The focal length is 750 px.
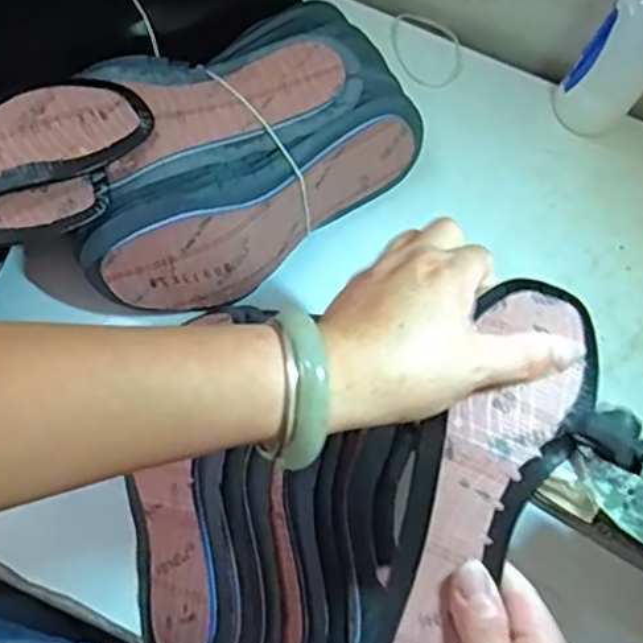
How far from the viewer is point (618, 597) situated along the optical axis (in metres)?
0.508

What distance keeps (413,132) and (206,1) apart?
0.596 feet

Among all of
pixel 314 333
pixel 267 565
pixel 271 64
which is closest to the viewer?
pixel 314 333

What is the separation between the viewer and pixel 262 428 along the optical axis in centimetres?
31.0

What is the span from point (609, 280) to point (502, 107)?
166 mm

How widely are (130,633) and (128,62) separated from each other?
15.46 inches

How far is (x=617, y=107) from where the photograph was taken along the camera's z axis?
585 millimetres

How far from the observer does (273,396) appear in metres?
0.307

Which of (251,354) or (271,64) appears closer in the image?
(251,354)

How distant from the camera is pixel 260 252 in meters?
0.528

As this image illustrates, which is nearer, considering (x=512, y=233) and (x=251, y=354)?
(x=251, y=354)

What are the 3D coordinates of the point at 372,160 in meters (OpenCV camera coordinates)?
(0.038, -0.118, 0.546)

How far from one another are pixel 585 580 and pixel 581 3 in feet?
1.351

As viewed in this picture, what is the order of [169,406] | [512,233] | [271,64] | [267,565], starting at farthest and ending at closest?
[512,233]
[271,64]
[267,565]
[169,406]

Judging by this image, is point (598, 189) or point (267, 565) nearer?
point (267, 565)

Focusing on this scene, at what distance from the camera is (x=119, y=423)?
0.285 meters

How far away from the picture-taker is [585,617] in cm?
49.8

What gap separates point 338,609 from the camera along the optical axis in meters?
0.480

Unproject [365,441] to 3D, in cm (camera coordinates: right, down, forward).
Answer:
(2.8, 7.8, 49.4)

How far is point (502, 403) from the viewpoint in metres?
0.360

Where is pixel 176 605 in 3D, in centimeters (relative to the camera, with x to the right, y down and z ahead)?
(-9.4, 18.3, 49.3)

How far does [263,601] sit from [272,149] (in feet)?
0.977

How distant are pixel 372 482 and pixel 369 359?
194 mm
